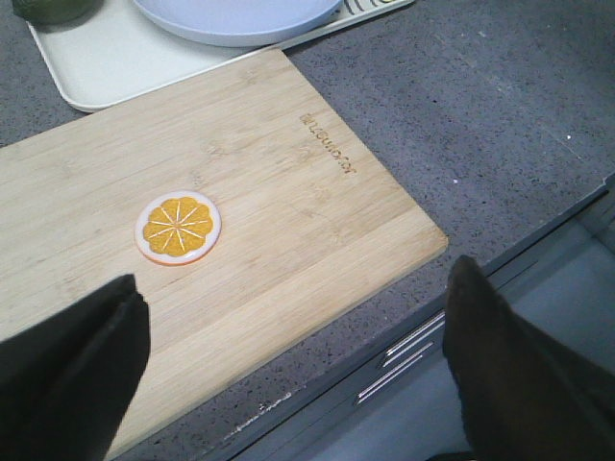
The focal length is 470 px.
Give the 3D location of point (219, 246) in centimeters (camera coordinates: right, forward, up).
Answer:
(-6.0, 32.1, -2.5)

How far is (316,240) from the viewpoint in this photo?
327 millimetres

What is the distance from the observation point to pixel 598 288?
1.14 meters

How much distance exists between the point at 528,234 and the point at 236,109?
9.73 inches

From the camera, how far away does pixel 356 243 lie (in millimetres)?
327

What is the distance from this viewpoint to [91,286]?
0.985ft

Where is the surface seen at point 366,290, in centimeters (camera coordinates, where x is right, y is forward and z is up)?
(3.9, 31.1, -5.4)

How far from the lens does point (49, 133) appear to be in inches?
14.31

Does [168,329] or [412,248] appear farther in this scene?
[412,248]

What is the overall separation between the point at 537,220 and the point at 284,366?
21.6 cm

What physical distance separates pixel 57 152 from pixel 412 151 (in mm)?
276

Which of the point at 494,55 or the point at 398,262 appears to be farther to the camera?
the point at 494,55

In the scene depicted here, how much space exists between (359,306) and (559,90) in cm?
28.4

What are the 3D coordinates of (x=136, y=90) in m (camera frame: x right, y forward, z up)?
(-0.148, 0.411, 0.103)

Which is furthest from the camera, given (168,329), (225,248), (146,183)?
(146,183)

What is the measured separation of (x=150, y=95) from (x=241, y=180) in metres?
0.12

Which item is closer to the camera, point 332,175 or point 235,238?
point 235,238

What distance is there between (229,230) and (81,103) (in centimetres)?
17.4

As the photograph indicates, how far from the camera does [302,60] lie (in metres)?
0.44

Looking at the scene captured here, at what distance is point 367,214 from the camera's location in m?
0.34

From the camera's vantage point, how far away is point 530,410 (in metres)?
0.08

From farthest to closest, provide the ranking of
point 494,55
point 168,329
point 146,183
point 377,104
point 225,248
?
point 494,55
point 377,104
point 146,183
point 225,248
point 168,329

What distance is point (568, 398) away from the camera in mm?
69
